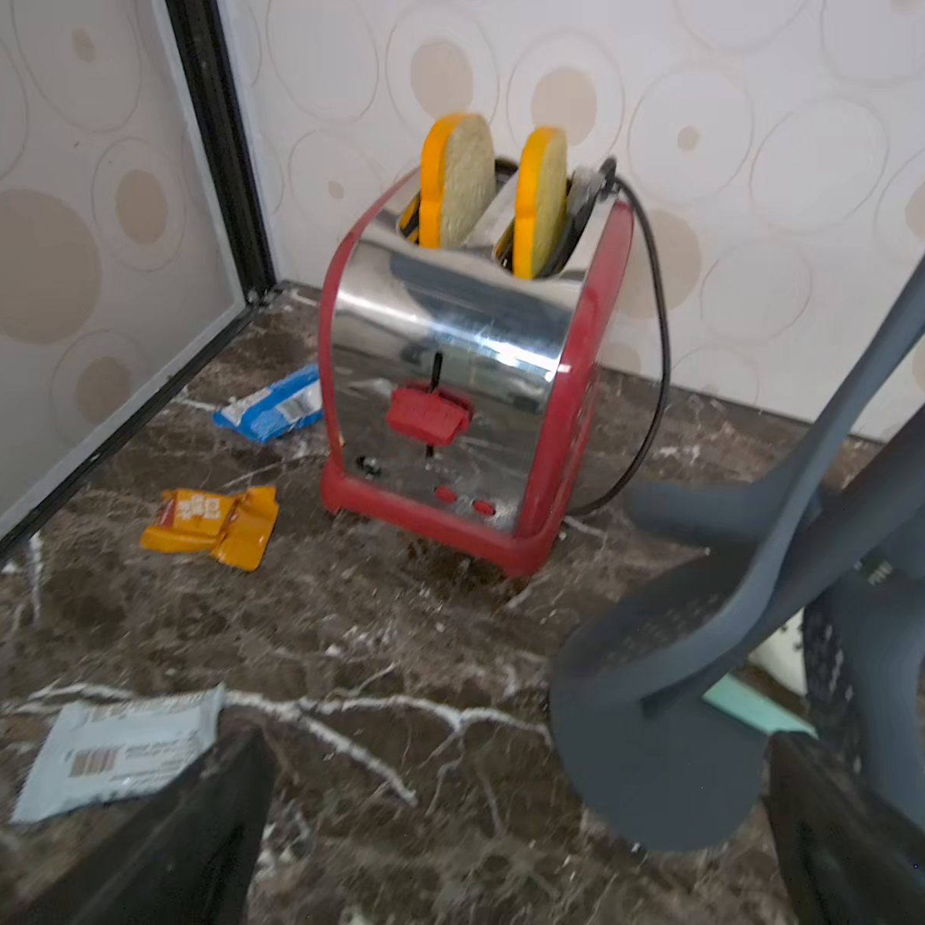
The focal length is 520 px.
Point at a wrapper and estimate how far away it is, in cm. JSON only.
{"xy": [125, 752], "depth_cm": 27.3}
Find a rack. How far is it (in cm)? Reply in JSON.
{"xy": [662, 769], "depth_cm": 31.3}
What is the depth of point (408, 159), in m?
0.509
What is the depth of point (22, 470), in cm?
41.2
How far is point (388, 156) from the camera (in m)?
0.512
